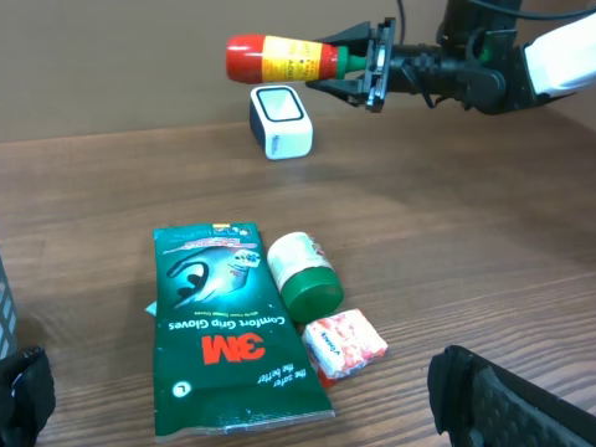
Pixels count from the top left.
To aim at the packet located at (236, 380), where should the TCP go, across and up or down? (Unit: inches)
0 to the left, then 8 down
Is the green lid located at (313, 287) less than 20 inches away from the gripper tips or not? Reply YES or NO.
YES.
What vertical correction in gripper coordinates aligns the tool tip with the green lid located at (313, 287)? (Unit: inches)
7 down
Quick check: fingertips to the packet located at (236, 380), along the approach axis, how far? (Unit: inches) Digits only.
7
